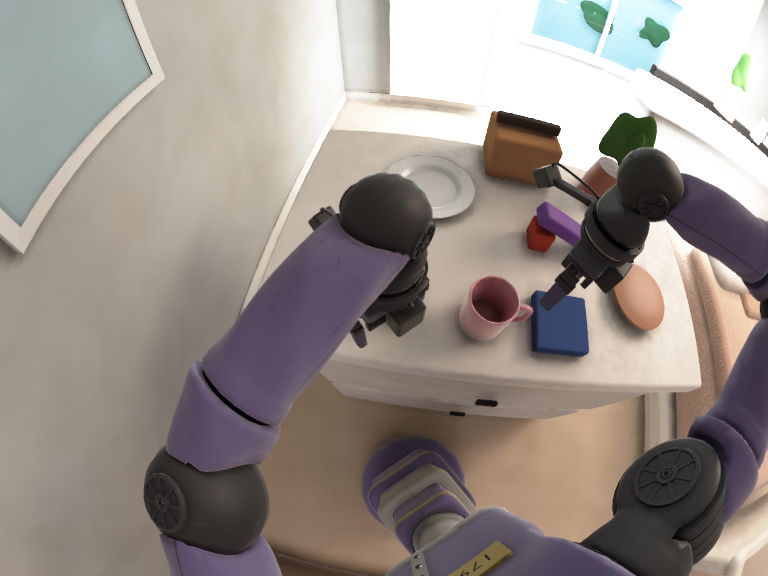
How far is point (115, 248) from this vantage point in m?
0.677

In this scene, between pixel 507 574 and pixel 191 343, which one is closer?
pixel 507 574

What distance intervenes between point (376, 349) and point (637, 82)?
65.12 inches

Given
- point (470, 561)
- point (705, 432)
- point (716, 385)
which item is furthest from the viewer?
point (716, 385)

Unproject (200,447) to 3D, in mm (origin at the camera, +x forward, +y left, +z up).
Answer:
(128, 95, -83)

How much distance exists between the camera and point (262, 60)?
1.173 metres

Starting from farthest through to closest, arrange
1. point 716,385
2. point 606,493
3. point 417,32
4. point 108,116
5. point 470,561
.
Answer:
point 417,32 > point 606,493 > point 716,385 > point 108,116 > point 470,561

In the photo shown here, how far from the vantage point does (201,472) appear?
0.412ft

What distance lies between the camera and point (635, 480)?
0.141 metres

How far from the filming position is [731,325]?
2.710 ft

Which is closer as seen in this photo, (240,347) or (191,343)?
(240,347)

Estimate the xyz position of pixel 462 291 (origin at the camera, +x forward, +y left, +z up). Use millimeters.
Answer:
(593, -153, -7)

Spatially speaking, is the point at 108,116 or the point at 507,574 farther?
the point at 108,116

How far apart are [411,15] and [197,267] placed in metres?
2.177

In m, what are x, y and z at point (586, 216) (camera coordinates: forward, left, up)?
(0.248, -0.193, 0.068)

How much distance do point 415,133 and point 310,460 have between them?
2.370m

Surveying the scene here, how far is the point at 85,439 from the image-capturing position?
0.541m

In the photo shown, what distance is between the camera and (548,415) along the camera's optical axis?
1046mm

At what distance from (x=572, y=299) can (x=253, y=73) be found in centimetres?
156.4

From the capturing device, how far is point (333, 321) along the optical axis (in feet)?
0.554

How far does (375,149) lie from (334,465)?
1283 millimetres

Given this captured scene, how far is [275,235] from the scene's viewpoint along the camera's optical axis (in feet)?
5.859

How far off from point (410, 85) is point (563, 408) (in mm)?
2494
